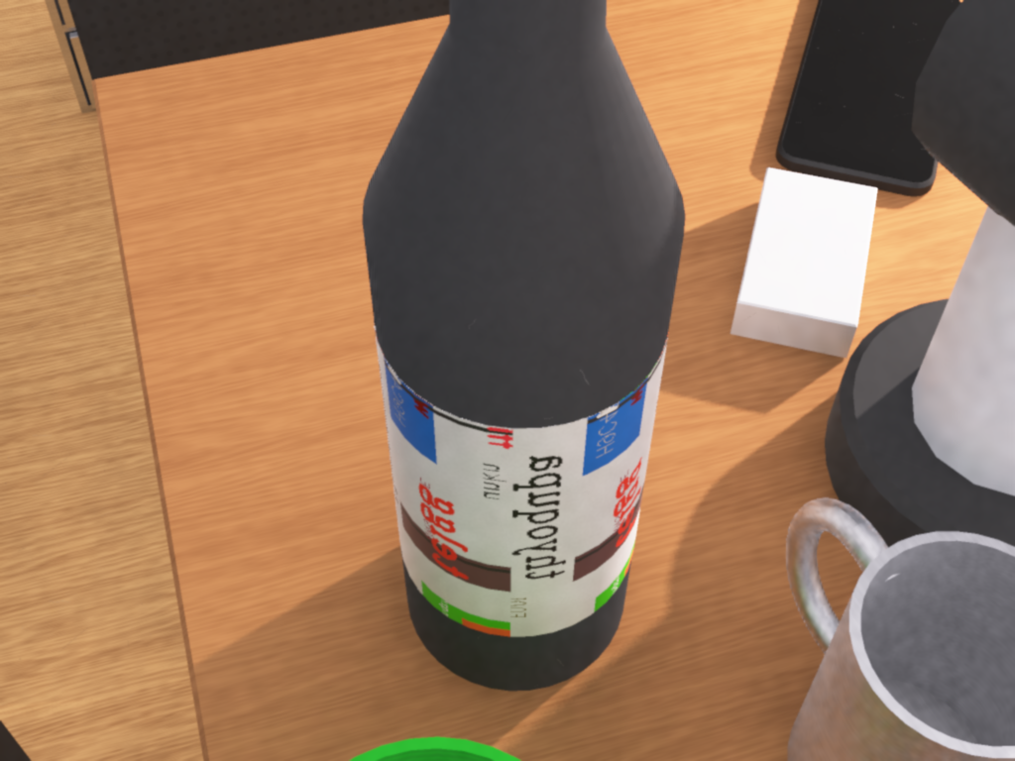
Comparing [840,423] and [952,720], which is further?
[840,423]

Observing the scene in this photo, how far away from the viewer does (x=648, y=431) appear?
35.0cm

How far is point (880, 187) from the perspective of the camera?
0.571 m

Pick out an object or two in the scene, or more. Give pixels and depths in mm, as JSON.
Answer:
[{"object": "mug", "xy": [910, 642], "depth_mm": 407}]

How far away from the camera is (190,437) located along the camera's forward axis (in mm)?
491

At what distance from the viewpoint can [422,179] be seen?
0.275 m

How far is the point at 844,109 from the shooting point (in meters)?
0.595

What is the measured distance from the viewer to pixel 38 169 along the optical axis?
6.286ft

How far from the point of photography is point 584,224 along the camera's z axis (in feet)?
0.893

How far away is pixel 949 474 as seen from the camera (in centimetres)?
44.1

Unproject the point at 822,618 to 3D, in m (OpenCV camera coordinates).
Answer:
(0.101, 0.077, 0.416)

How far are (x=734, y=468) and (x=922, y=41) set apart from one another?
0.269 metres

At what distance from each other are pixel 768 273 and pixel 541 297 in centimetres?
25.8

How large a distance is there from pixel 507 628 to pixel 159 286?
23.4cm

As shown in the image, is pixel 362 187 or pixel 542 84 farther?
pixel 362 187

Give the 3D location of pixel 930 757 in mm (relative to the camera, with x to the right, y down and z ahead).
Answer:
(108, 96, 329)

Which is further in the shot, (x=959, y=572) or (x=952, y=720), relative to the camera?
(x=952, y=720)

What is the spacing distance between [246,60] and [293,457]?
0.774 ft
